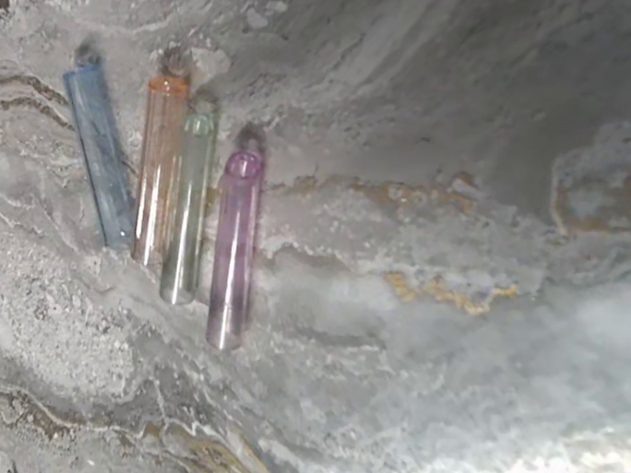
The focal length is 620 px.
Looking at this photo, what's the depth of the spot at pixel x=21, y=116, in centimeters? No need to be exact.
around 18 cm
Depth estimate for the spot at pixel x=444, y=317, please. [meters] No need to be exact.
around 0.14 m
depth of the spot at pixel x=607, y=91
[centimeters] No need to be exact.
around 12 cm
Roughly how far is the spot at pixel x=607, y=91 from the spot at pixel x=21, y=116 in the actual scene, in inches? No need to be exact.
around 6 in
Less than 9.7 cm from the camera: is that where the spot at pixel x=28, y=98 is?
no
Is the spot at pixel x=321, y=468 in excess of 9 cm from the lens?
yes
